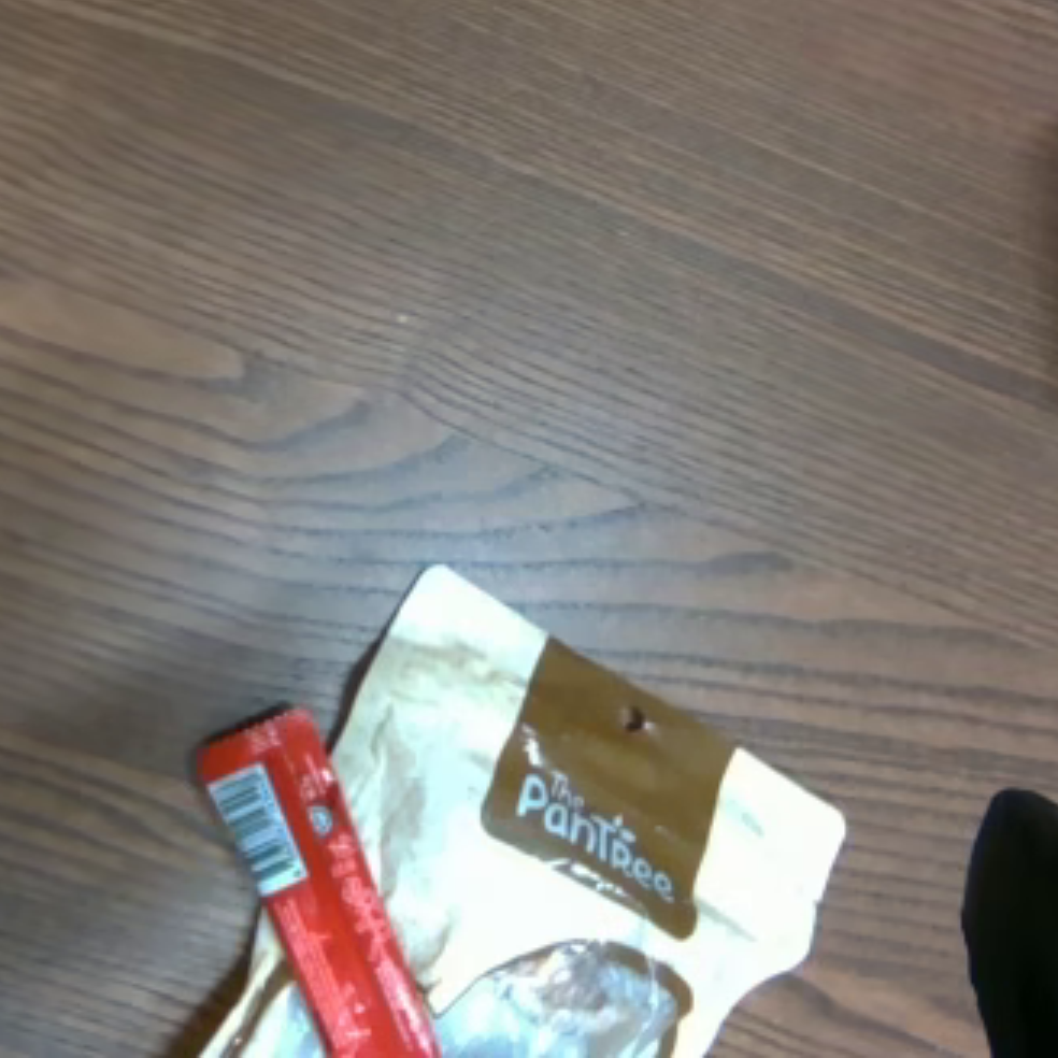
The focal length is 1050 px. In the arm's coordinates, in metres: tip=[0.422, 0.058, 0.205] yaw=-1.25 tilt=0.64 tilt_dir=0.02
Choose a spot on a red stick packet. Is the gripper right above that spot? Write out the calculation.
Red stick packet: at (266, 769)
Going straight down, the gripper lands at: (231, 708)
Gap right in the image ≈ 0.009 m
Gap up in the image ≈ -0.015 m
Image right, in the arm's axes = (cos(yaw), sin(yaw)) = (cos(-1.25), sin(-1.25)) = (0.315, -0.949)
Image up, in the arm's axes = (-sin(yaw), cos(yaw)) = (0.949, 0.315)
Move = gap right × image right + gap up × image up = 0.009 × (0.315, -0.949) + (-0.015) × (0.949, 0.315) = (-0.011, -0.013) m
Target = tip + move = (0.422, 0.058) + (-0.011, -0.013) = (0.411, 0.045) m
Length of the move = √((-0.011)² + (-0.013)²) = 0.017 m
Lined up (within 0.02 m)? 0.017 < 0.02, so yes
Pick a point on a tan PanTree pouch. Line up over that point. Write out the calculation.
Tan PanTree pouch: at (601, 859)
Going straight down, the gripper lands at: (231, 708)
Gap right in the image ≈ 0.101 m
Gap up in the image ≈ -0.040 m
Image right, in the arm's axes = (cos(yaw), sin(yaw)) = (cos(-1.25), sin(-1.25)) = (0.315, -0.949)
Image up, in the arm's axes = (-sin(yaw), cos(yaw)) = (0.949, 0.315)
Move = gap right × image right + gap up × image up = 0.101 × (0.315, -0.949) + (-0.040) × (0.949, 0.315) = (-0.006, -0.108) m
Target = tip + move = (0.422, 0.058) + (-0.006, -0.108) = (0.416, -0.050) m
Length of the move = √((-0.006)² + (-0.108)²) = 0.108 m
Already lined up (within 0.02 m)? 0.108 ≥ 0.02, so no
